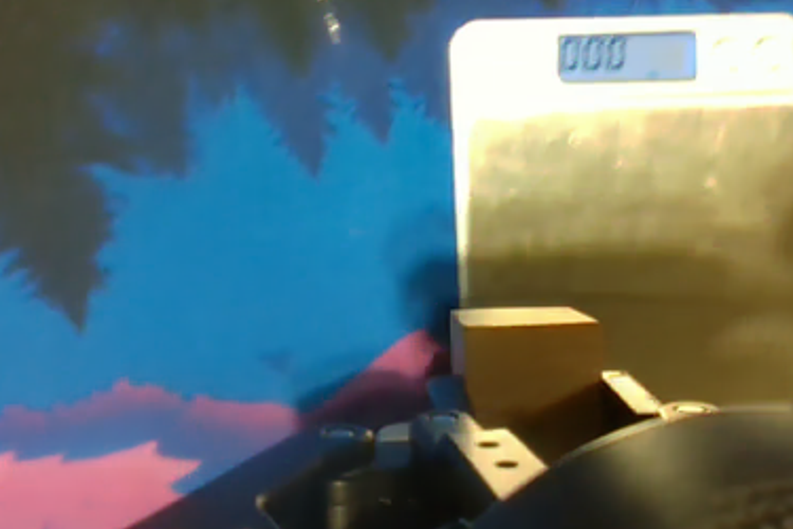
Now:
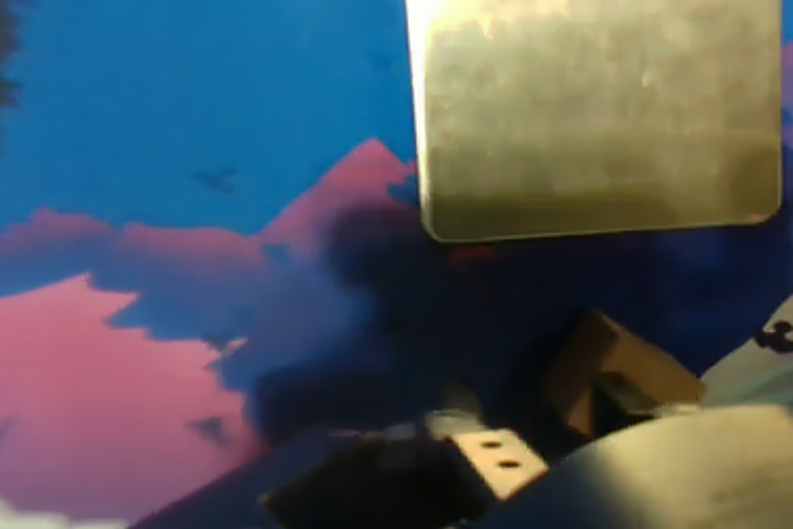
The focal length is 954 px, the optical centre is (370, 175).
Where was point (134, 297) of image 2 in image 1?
[196, 464]
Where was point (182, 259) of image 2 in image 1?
[242, 433]
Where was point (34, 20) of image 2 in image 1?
[126, 215]
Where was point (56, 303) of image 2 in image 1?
[127, 468]
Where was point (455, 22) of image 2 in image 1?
[499, 233]
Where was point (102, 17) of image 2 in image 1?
[185, 215]
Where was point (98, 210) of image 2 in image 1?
[170, 385]
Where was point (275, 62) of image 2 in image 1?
[335, 259]
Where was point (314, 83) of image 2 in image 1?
[369, 279]
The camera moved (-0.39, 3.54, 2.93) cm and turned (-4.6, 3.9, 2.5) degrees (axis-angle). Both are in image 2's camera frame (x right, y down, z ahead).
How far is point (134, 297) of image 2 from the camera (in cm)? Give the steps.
In image 1: (196, 464)
Lens distortion: small
Without the rotation = (196, 464) rotated by (4.6, -3.9, -2.5) degrees = (144, 394)
Shift in y = 394 - 297 = 97 px
Pixels from centre = 394 - 175 = 219 px
Depth = (focal length * move down - pixels from centre * move ahead) / shift = (954 * 3.54 - 219 * 2.93) / 97 = (3377.16 - 641.67) / 97 = 2735.49 / 97 = 28.2 cm
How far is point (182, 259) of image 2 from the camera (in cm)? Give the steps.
In image 1: (242, 433)
Lens distortion: small
Without the rotation = (242, 433) rotated by (4.6, -3.9, -2.5) degrees = (188, 361)
Shift in y = 361 - 259 = 102 px
Pixels from centre = 361 - 175 = 186 px
Depth = (focal length * move down - pixels from centre * move ahead) / shift = (954 * 3.54 - 186 * 2.93) / 102 = (3377.16 - 544.98) / 102 = 2832.18 / 102 = 27.8 cm
